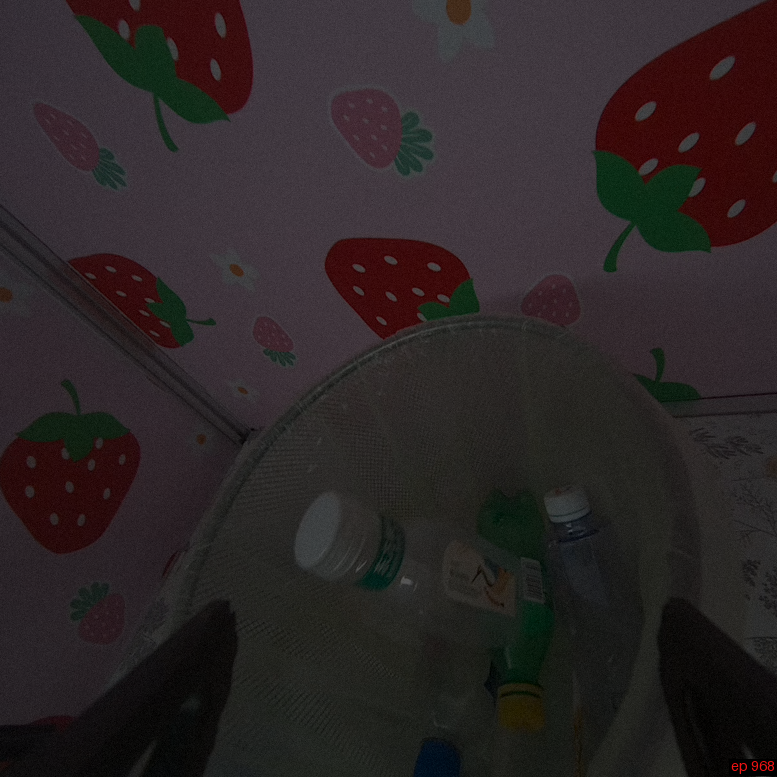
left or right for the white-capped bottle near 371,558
left
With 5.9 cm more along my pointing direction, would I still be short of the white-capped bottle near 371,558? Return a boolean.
true
